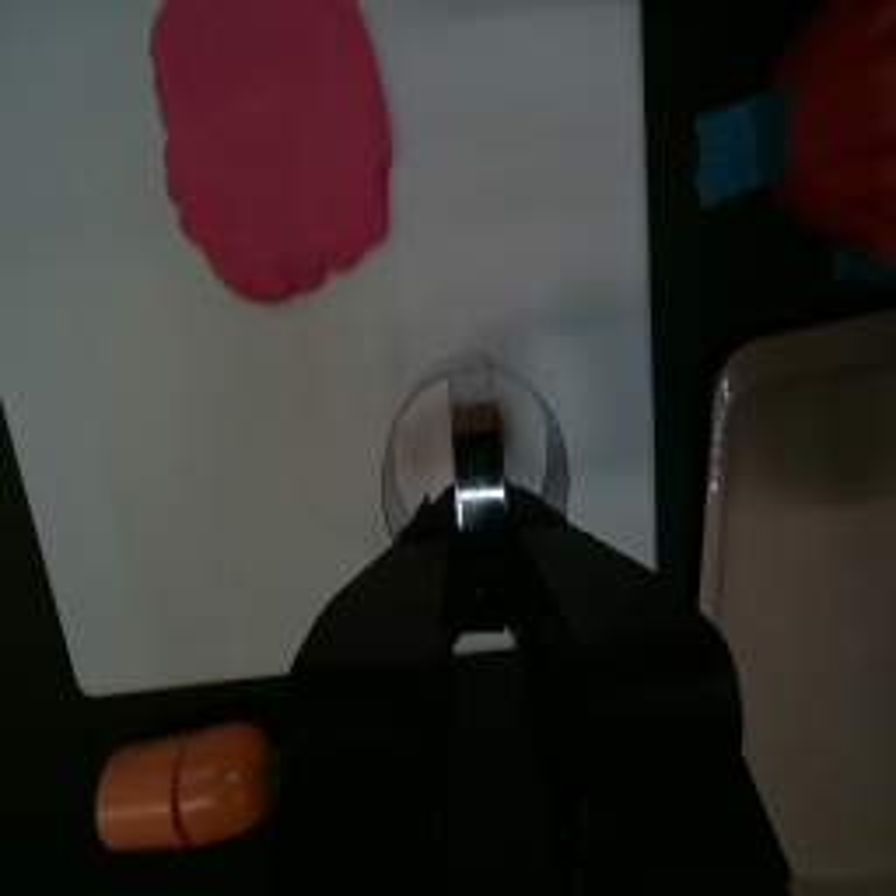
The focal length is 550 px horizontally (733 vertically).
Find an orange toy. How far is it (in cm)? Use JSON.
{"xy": [183, 785], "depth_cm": 23.8}
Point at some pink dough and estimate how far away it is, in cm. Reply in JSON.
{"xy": [274, 148], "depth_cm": 20.3}
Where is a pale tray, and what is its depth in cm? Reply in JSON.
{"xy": [824, 491], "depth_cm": 22.6}
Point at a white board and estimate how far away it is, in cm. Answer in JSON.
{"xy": [530, 211], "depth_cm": 20.5}
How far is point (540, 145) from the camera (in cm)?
19.9
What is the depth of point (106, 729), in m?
0.268
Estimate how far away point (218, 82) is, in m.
0.199
